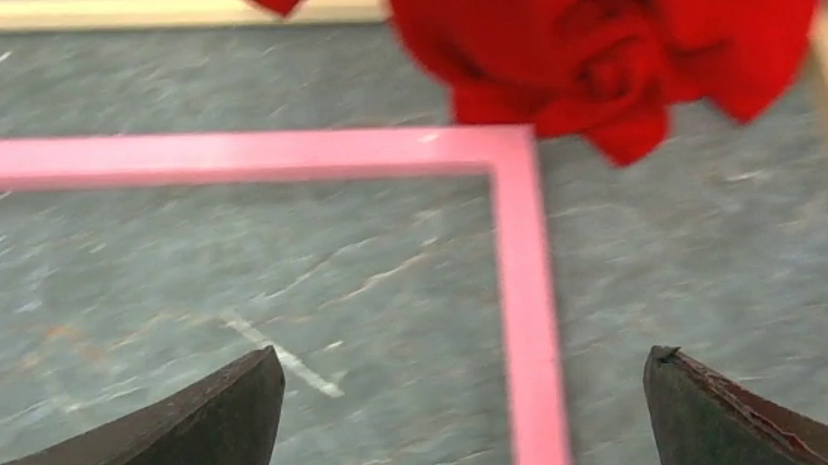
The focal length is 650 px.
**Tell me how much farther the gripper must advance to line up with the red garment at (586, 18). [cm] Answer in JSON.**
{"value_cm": 21.8}

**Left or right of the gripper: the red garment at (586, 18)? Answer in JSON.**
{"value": "right"}

